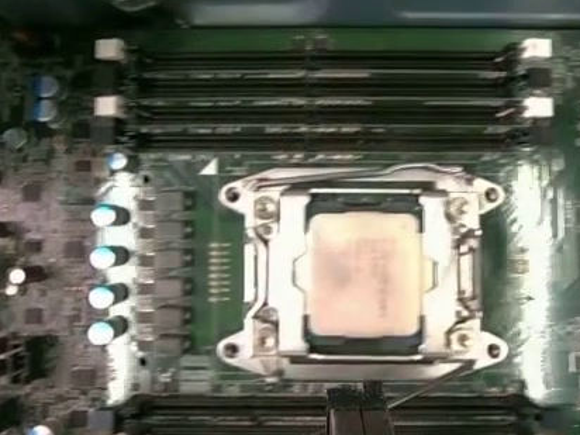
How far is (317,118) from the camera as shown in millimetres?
202

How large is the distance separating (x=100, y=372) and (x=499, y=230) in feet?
0.502

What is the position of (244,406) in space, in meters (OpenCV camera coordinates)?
(-0.016, 0.067, 0.202)

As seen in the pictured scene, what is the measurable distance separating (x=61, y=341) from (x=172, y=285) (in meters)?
0.047

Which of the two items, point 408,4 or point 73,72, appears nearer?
point 408,4

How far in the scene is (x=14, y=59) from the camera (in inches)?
8.36

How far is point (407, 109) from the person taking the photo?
19.9cm

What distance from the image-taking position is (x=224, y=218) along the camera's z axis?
0.206 meters

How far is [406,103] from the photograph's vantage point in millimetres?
201

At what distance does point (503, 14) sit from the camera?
193mm

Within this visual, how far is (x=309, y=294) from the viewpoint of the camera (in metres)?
0.196

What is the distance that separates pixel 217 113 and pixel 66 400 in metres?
0.117

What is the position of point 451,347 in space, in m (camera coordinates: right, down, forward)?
(0.056, 0.045, 0.194)

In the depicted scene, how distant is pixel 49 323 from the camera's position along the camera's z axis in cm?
20.9

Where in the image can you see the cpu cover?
[272,272]

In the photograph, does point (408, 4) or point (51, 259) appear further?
point (51, 259)

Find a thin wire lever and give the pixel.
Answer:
[432,385]
